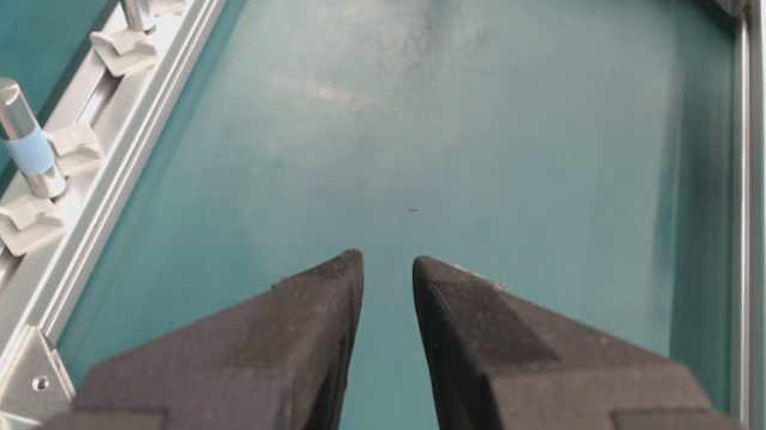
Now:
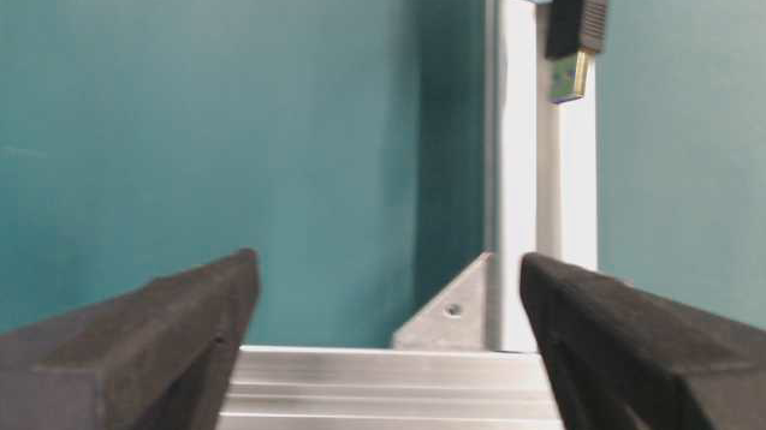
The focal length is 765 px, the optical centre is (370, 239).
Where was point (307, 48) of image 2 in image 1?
[572, 295]
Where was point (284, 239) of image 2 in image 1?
out of view
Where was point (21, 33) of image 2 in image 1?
[331, 236]
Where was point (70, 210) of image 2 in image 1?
[347, 392]
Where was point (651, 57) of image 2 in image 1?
out of view
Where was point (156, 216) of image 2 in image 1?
[423, 414]
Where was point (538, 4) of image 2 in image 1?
out of view
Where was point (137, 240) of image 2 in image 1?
out of view
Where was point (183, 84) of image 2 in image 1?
hidden
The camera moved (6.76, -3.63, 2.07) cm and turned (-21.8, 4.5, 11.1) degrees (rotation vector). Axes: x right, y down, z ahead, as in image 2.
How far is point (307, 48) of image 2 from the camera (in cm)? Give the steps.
Match in image 1: (572, 295)
Lens distortion: small
Without the rotation = (572, 295) rotated by (21.8, -4.5, -11.1) degrees = (496, -37)
Shift in x = 496 - 307 = 189 px
Pixels from centre = 496 - 370 = 126 px
Depth = (focal length * move right - pixels from centre * move ahead) / shift = (765 * 6.76 - 126 * 2.07) / 189 = (5171.4 - 260.82) / 189 = 4910.58 / 189 = 26.0 cm
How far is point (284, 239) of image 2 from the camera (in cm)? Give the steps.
Match in image 1: out of view, so can't triangulate
Depth by eye ~ 24.7 cm
